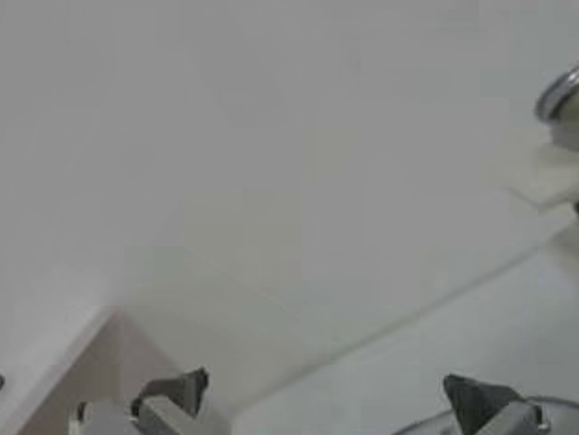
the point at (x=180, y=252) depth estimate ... 73.9 centimetres.
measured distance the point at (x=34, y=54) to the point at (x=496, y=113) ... 52.7 centimetres.
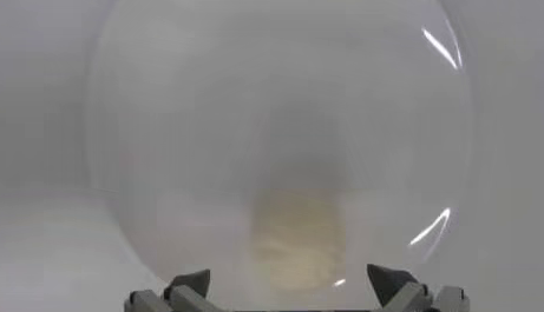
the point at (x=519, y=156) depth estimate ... 38.5 centimetres.
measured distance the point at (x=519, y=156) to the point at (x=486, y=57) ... 10.4 centimetres.
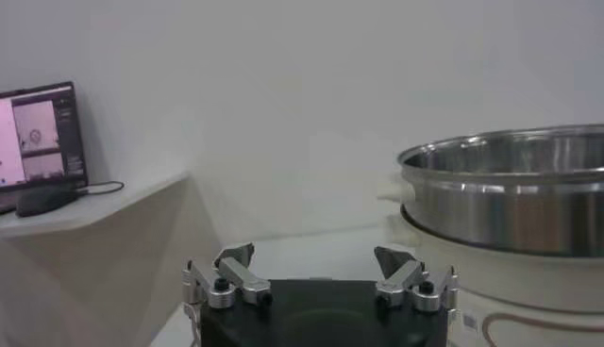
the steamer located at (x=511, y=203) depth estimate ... 28.4 centimetres.
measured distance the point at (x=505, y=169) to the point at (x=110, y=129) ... 87.1 centimetres.
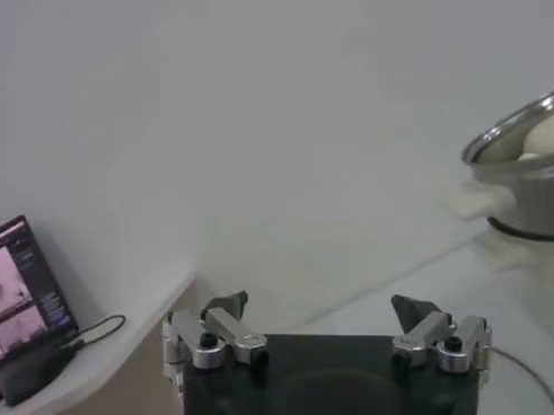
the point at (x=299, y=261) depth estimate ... 72.0 centimetres.
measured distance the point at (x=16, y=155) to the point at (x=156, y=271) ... 35.3 centimetres.
